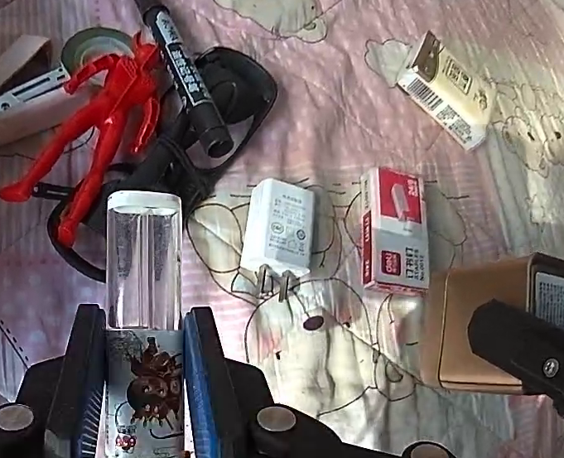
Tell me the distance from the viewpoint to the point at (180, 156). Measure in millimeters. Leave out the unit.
232
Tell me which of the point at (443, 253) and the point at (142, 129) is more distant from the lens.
point at (443, 253)
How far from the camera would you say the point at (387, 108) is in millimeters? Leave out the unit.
334
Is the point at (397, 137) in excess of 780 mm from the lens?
No.
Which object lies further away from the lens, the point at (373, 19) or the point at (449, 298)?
point at (373, 19)
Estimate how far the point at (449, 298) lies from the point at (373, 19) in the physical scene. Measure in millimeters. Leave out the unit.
261
